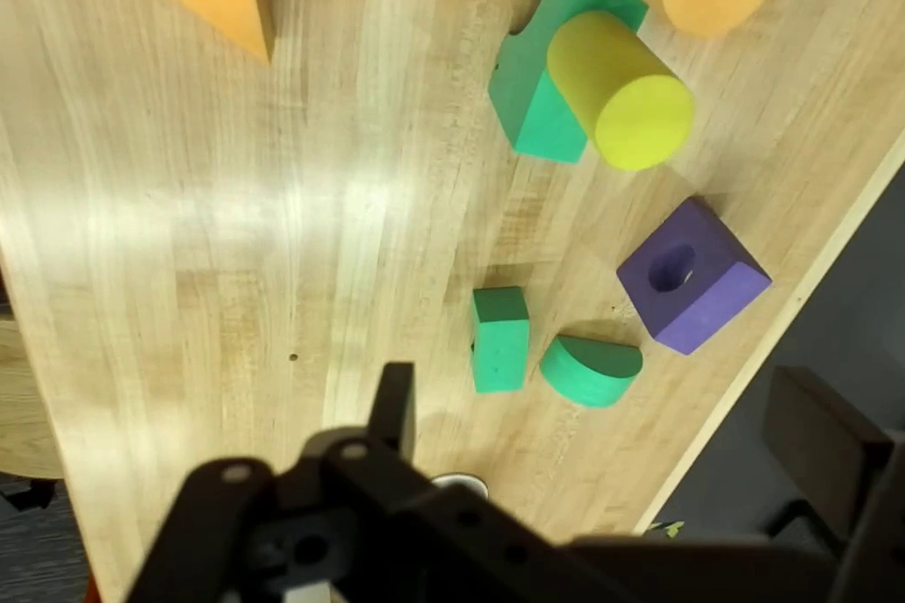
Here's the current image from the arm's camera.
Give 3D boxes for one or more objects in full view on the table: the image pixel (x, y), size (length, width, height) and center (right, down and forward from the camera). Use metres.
1. purple block with hole: [692, 276], [0.078, 0.038, 0.078], [0.160, -0.022, 0.438] m
2. green half-cylinder block: [499, 348], [0.073, 0.040, 0.039], [0.032, 0.027, 0.481] m
3. green half-cylinder block: [587, 372], [0.077, 0.036, 0.045], [0.115, 0.056, 0.516] m

